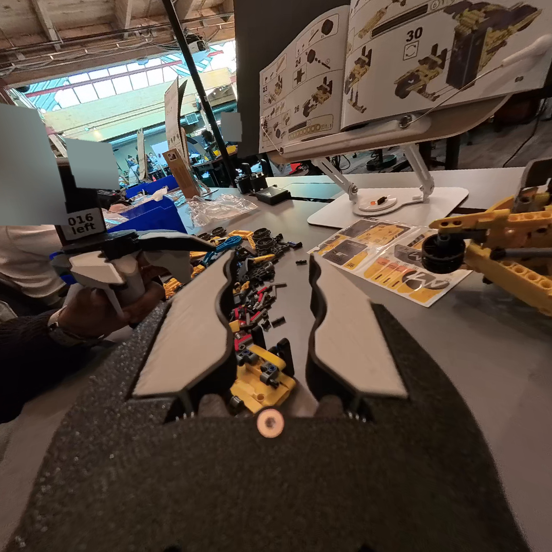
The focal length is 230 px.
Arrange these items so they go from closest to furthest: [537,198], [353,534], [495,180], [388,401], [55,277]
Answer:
[353,534] → [388,401] → [537,198] → [495,180] → [55,277]

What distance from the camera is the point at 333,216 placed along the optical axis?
1.455 feet

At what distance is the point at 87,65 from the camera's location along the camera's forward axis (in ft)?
14.327

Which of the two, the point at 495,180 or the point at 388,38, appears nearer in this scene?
the point at 388,38

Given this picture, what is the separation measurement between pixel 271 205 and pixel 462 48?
1.559ft

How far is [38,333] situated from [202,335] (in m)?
0.350

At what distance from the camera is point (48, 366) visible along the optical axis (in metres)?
0.296

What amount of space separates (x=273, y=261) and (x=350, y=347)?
0.301 metres

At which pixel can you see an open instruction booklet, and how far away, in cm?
(388,68), 22.6 cm

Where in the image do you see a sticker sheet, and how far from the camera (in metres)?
(388, 262), 0.283 metres

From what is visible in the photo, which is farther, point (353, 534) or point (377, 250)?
point (377, 250)

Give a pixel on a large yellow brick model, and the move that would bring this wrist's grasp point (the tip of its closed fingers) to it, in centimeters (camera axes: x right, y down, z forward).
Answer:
(507, 239), offset (17.8, -1.4, 2.5)

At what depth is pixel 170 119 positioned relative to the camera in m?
1.302

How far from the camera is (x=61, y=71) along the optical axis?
4250 millimetres

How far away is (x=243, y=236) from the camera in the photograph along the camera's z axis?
1.614 ft

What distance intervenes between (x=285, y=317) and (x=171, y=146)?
1.505 m

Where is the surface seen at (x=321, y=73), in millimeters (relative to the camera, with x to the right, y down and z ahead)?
(57, -256, 292)

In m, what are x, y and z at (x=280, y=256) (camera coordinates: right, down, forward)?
(0.007, -0.033, 0.384)

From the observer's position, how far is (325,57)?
28.4cm

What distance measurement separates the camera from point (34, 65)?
4067 millimetres
